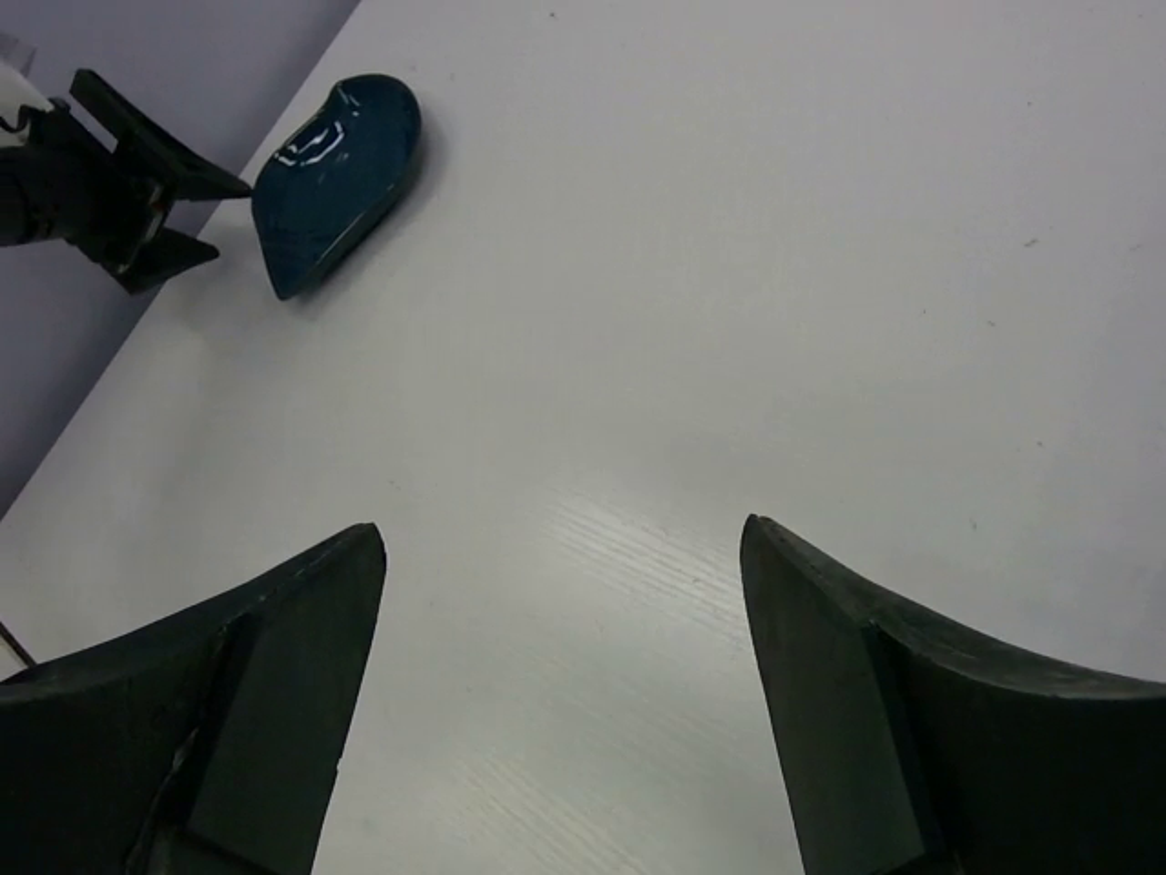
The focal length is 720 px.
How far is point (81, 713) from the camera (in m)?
0.062
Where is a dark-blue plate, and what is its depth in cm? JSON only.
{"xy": [334, 181], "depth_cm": 57.7}
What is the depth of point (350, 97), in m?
0.589
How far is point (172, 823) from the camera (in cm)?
7.5
